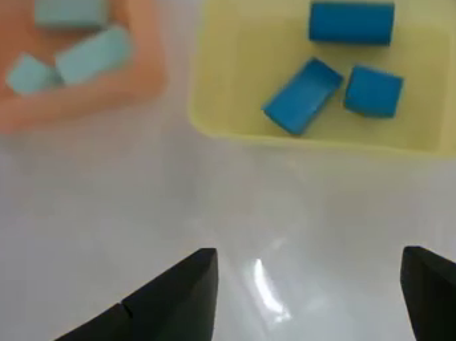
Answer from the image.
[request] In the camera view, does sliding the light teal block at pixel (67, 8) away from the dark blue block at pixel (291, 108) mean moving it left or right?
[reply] Left.
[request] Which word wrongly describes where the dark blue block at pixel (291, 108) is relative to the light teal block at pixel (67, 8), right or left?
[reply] Left.
